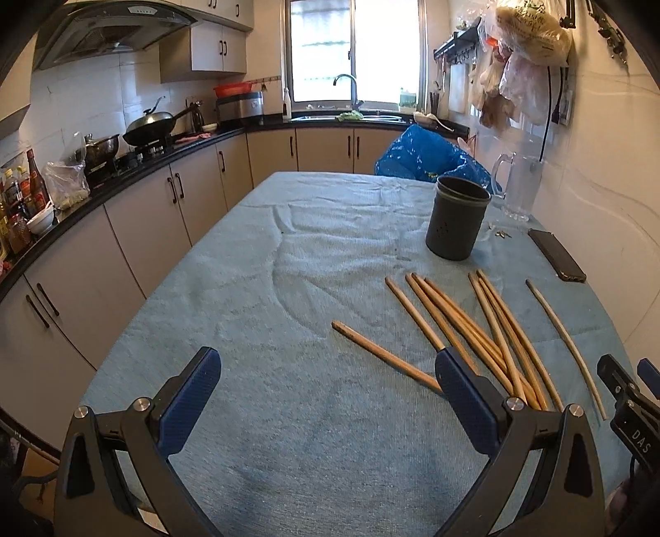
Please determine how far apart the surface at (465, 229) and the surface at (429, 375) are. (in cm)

20.6 centimeters.

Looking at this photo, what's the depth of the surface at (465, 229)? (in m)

0.302 meters.

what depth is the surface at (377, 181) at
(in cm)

58.7 centimeters.

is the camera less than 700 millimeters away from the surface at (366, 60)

No.

